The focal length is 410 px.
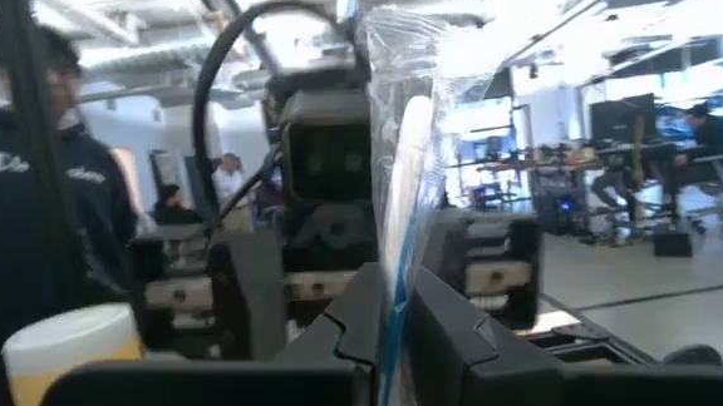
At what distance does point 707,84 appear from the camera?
13.284 feet

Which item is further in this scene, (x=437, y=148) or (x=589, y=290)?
(x=589, y=290)

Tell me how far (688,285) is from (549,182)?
1.99m

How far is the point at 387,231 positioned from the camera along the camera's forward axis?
0.10 meters

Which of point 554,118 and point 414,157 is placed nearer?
point 414,157

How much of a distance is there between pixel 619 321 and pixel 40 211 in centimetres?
288.0

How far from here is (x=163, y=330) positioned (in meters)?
0.18

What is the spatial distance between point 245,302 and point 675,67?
5.45 m

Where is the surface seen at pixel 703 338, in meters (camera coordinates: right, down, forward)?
(1.823, 0.726, 2.130)

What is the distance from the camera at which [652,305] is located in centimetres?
260.2

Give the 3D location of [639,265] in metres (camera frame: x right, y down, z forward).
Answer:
(2.331, 0.521, 3.368)

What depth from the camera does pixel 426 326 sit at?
7.8 centimetres

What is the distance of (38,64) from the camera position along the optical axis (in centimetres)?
52.2

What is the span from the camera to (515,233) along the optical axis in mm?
178

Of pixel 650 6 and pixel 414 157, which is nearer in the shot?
pixel 414 157

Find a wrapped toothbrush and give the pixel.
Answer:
(401, 158)

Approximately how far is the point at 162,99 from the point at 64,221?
14.451ft

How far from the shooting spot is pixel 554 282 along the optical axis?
10.698 feet
